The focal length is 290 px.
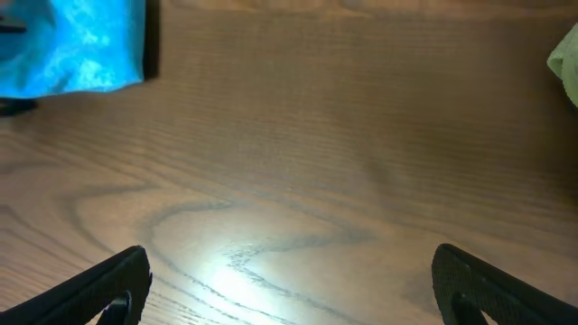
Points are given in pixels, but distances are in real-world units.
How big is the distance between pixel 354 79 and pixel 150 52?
20.7 cm

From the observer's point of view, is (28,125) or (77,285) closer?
(77,285)

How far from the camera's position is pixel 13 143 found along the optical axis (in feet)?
1.063

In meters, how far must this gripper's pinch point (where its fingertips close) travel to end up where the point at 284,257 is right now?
0.149

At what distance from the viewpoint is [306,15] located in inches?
10.34

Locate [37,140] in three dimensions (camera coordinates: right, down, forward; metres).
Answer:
(-0.272, -0.023, 0.317)

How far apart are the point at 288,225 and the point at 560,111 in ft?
0.704

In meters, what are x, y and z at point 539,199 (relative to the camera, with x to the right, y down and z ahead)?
(0.176, 0.027, 0.202)

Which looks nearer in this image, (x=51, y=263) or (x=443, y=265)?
(x=443, y=265)

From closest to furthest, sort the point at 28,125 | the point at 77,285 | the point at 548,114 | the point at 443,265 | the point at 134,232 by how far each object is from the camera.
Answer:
the point at 77,285
the point at 443,265
the point at 548,114
the point at 134,232
the point at 28,125

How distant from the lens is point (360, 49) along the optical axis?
24.7 centimetres

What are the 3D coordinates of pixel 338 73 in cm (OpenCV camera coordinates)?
(4.4, -7.4, 24.8)

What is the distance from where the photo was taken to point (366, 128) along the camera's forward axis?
0.236 m

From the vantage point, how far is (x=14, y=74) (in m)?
0.274

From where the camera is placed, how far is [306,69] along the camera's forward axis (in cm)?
25.6

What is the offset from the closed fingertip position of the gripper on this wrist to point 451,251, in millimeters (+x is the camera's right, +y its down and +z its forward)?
(48, -8, -10)

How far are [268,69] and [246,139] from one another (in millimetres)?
67

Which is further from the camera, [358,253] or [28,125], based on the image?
[28,125]

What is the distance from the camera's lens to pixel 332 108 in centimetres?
24.5

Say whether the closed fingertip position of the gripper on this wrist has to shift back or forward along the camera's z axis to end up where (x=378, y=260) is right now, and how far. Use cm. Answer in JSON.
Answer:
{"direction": "forward", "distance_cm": 12.6}

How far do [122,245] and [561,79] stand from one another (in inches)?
15.10

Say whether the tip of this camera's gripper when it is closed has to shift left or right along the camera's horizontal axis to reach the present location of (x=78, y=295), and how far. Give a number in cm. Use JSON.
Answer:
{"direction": "left", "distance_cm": 4.7}

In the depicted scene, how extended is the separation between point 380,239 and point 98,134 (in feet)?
0.945

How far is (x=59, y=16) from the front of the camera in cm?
28.2

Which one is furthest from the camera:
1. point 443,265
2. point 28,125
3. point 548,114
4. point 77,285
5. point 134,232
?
point 28,125

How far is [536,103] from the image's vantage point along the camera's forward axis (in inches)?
8.28

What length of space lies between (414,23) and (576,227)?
0.609ft
